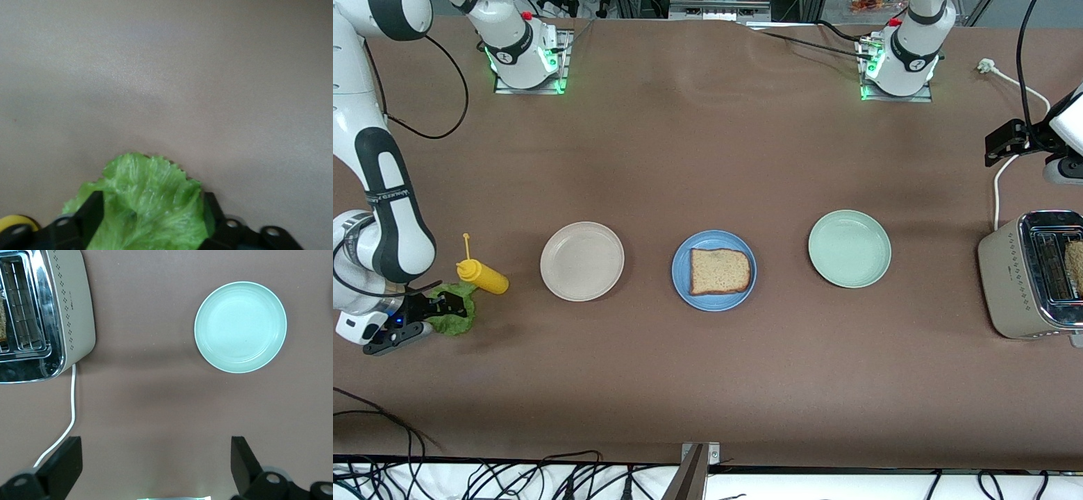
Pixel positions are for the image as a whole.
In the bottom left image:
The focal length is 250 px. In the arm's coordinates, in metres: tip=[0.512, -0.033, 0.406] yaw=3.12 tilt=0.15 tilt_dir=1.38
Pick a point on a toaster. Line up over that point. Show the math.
Toaster: at (70, 303)
Where the gripper would land: (173, 329)
Error right in the image ≈ -0.172 m
Error up in the image ≈ 0.069 m
Image right, in the arm's axes = (cos(yaw), sin(yaw)) = (cos(3.12), sin(3.12)) = (-1.000, 0.022)
Image up, in the arm's axes = (-sin(yaw), cos(yaw)) = (-0.022, -1.000)
Move = error right × image right + error up × image up = -0.172 × (-1.000, 0.022) + 0.069 × (-0.022, -1.000) = (0.170, -0.073) m
Goal = tip + move = (0.512, -0.033) + (0.170, -0.073) = (0.682, -0.106) m
Distance to move = √(0.170² + (-0.073)²) = 0.185 m
Lined up already (within 0.02 m)? 0.185 ≥ 0.02, so no
